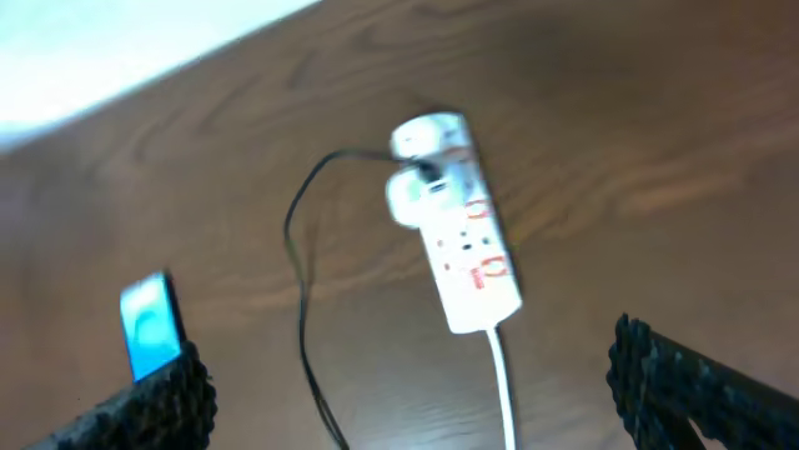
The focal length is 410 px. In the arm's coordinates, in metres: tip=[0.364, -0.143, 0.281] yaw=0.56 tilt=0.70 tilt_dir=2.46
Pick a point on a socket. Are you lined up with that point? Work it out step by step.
Socket: pixel (461, 250)
Going straight down, the gripper lands at: (483, 333)
Gap right in the image ~ -0.014 m
Gap up in the image ~ 0.071 m
Image right, in the arm's axes = (cos(yaw), sin(yaw)) = (cos(0.56), sin(0.56)) = (0.847, 0.531)
Image up, in the arm's axes = (-sin(yaw), cos(yaw)) = (-0.531, 0.847)
Move = gap right * image right + gap up * image up = -0.014 * (0.847, 0.531) + 0.071 * (-0.531, 0.847) = (-0.050, 0.053) m
Goal = tip + move = (0.364, -0.143) + (-0.050, 0.053) = (0.314, -0.090) m
Length of the move = sqrt((-0.050)**2 + 0.053**2) = 0.073 m
Lined up (within 0.02 m)? 0.073 >= 0.02, so no
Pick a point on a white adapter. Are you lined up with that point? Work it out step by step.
White adapter: pixel (418, 188)
Going straight down, the gripper lands at: (483, 333)
Gap right in the image ~ -0.044 m
Gap up in the image ~ 0.121 m
Image right, in the arm's axes = (cos(yaw), sin(yaw)) = (cos(0.56), sin(0.56)) = (0.847, 0.531)
Image up, in the arm's axes = (-sin(yaw), cos(yaw)) = (-0.531, 0.847)
Move = gap right * image right + gap up * image up = -0.044 * (0.847, 0.531) + 0.121 * (-0.531, 0.847) = (-0.102, 0.079) m
Goal = tip + move = (0.364, -0.143) + (-0.102, 0.079) = (0.262, -0.064) m
Length of the move = sqrt((-0.102)**2 + 0.079**2) = 0.129 m
Lined up (within 0.02 m)? 0.129 >= 0.02, so no
